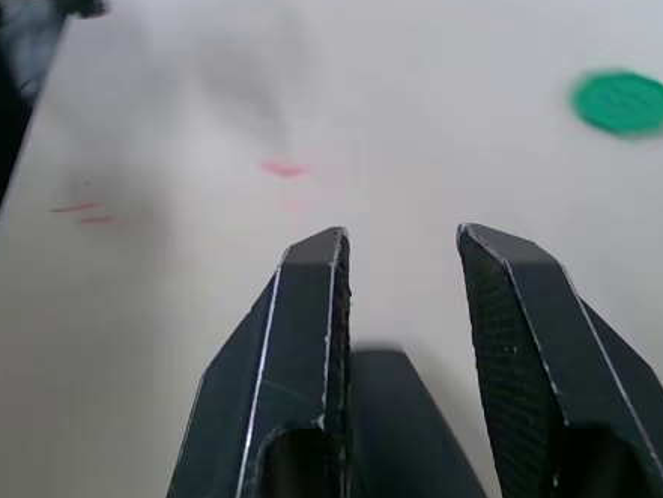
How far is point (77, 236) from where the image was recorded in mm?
257

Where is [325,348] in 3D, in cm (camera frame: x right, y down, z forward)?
(-0.1, 1.1, 6.4)

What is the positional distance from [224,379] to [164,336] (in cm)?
15.9

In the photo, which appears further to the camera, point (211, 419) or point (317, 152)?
point (317, 152)

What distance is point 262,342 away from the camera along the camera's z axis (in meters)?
0.07

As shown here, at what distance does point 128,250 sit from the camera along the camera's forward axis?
0.25m

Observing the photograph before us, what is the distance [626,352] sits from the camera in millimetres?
65

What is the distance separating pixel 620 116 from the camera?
0.25 m

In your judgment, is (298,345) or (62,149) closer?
(298,345)

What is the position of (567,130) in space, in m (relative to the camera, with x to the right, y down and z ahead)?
(0.104, -0.053, 0.253)

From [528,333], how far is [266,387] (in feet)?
0.10

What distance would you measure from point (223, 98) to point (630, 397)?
281 millimetres

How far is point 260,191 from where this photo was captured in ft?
0.85

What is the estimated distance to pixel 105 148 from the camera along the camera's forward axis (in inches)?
11.64

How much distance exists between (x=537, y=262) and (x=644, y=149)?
0.655 ft

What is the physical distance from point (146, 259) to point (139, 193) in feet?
0.14

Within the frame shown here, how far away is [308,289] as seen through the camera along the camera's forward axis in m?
0.07

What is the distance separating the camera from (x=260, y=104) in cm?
30.1

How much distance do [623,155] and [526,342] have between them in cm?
20.6

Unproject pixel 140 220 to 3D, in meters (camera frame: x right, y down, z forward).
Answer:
(-0.085, -0.013, 0.258)

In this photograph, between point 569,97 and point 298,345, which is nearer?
point 298,345
